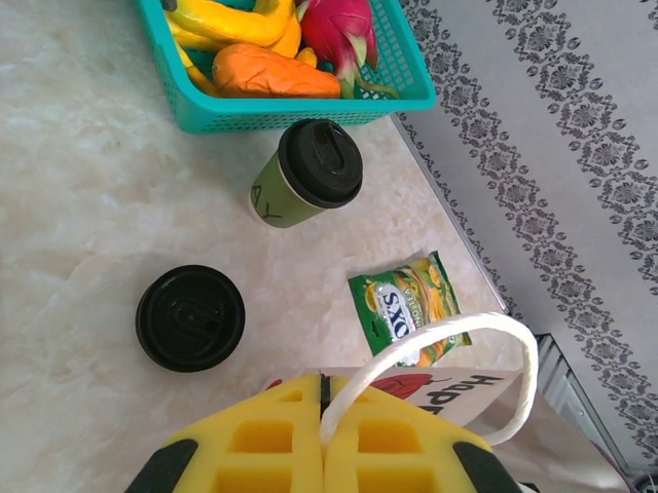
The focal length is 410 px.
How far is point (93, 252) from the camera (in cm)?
34.8
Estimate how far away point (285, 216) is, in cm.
40.9
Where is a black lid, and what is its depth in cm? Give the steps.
Pixel: (190, 312)
Opposite edges: (152, 358), (230, 280)
Size in the image = √((230 − 152)² + (358 − 280)²) = 110 px
Real size ≈ 9.0 cm
Depth = focal length × real size ÷ size in the image = 410 × 9.0 ÷ 110 = 33.5 cm
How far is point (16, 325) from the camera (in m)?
0.304
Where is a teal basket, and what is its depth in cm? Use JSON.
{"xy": [403, 55], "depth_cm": 54.4}
